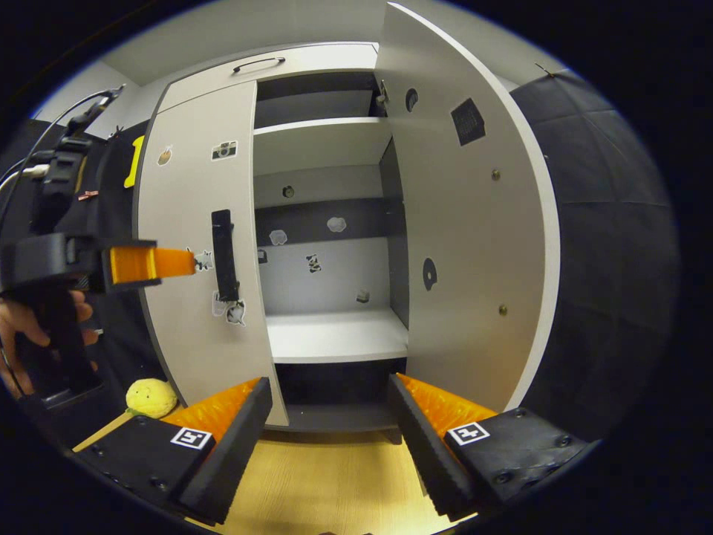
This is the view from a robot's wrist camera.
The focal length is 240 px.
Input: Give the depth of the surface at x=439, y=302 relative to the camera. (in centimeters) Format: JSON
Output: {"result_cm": 24.9}
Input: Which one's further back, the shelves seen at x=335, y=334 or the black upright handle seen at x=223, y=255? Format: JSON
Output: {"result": "shelves"}
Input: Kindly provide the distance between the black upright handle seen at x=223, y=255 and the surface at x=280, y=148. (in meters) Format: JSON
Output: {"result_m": 0.325}
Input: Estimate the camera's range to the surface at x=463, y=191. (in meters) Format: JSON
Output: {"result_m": 0.175}
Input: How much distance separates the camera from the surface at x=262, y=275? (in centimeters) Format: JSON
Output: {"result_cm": 62.4}
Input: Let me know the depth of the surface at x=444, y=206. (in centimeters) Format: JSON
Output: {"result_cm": 21.7}
